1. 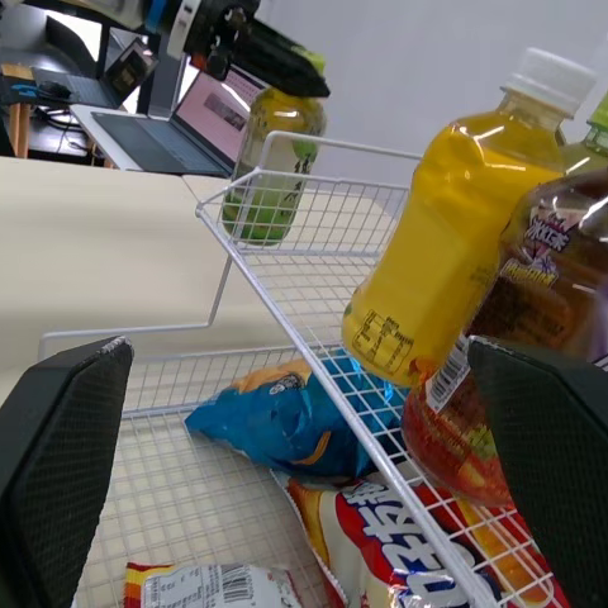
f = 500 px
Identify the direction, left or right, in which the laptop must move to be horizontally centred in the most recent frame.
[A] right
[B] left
A
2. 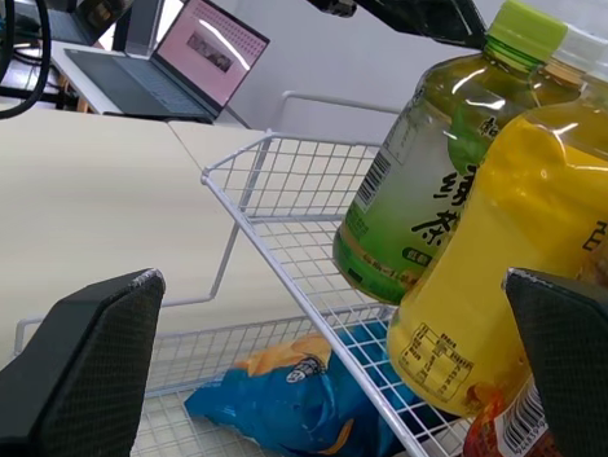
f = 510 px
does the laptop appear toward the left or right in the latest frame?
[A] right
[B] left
B
